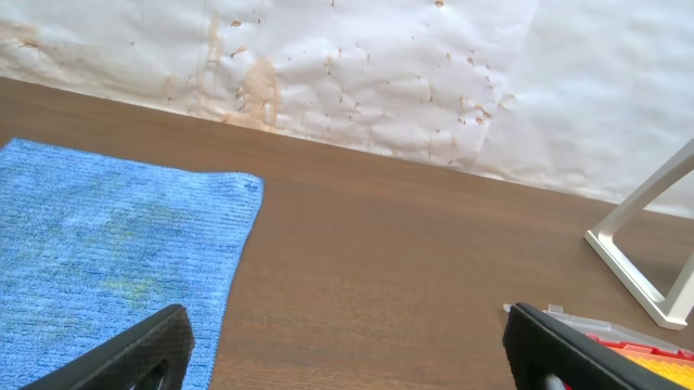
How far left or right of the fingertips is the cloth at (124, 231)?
left 22.0cm
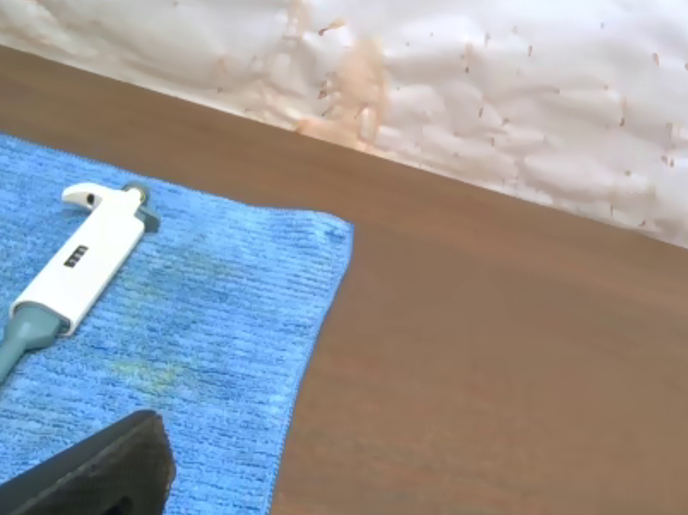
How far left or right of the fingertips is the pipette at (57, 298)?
left 20.9cm
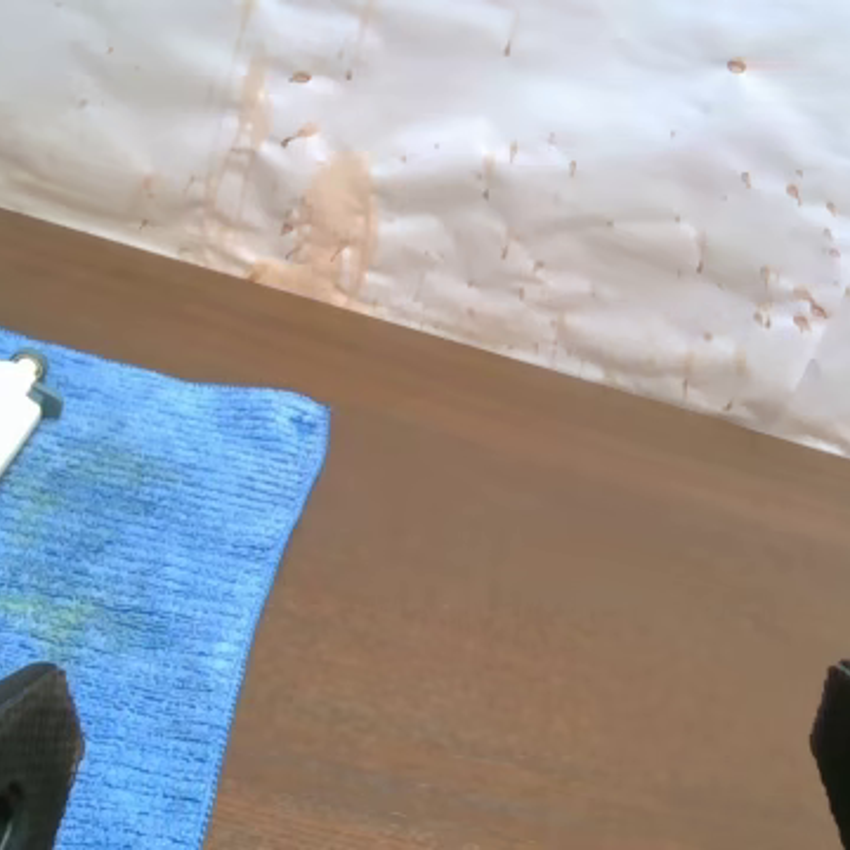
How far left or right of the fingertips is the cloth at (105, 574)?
left 14.6cm
